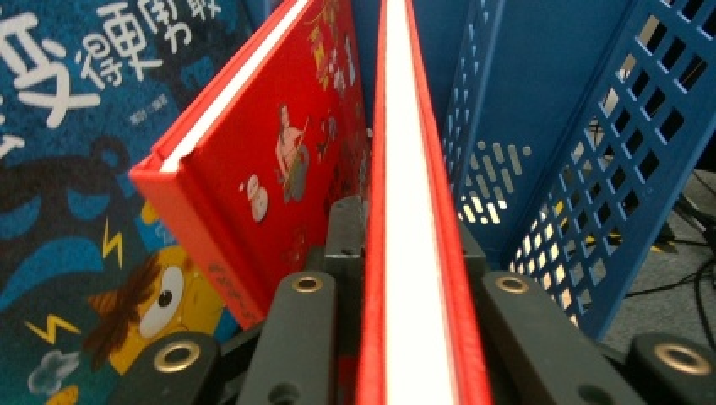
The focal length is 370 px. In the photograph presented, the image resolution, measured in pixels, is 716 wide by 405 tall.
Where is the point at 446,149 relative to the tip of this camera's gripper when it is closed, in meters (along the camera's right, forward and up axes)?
(0.045, 0.108, 0.038)

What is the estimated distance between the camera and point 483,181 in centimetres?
29.5

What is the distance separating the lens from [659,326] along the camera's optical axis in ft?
3.154

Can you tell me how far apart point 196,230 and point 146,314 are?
0.126 m

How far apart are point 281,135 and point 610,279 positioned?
168mm

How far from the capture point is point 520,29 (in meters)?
0.204

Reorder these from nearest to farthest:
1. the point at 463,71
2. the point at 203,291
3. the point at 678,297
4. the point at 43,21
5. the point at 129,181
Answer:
the point at 43,21
the point at 129,181
the point at 463,71
the point at 203,291
the point at 678,297

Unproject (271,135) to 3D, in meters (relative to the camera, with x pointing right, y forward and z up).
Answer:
(-0.025, 0.106, 0.019)

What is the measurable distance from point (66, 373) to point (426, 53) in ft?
0.774

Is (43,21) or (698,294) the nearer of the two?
(43,21)

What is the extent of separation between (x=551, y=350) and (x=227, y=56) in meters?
0.213

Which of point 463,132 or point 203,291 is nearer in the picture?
point 463,132

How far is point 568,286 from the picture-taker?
0.214 m

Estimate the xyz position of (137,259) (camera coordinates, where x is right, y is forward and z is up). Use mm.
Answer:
(-101, 168, -26)

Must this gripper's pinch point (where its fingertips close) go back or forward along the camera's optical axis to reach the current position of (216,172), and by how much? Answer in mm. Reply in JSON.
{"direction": "back", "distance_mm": 33}

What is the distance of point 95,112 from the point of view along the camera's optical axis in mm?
145

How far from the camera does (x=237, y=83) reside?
3.67 inches

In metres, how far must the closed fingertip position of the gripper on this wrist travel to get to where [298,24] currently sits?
0.075

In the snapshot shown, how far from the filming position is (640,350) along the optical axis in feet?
0.181

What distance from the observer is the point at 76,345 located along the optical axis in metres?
0.147

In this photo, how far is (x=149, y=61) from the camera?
16.4cm

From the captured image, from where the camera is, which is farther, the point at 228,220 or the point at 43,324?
the point at 43,324

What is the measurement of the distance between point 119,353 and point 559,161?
0.908 feet

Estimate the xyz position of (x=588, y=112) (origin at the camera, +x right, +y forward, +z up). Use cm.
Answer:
(13.8, 21.7, 5.4)

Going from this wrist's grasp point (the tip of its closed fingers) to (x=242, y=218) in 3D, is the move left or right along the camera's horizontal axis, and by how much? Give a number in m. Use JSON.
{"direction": "left", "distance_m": 0.037}

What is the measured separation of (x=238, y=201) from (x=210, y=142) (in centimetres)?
2.0

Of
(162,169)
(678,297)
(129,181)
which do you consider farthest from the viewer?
(678,297)
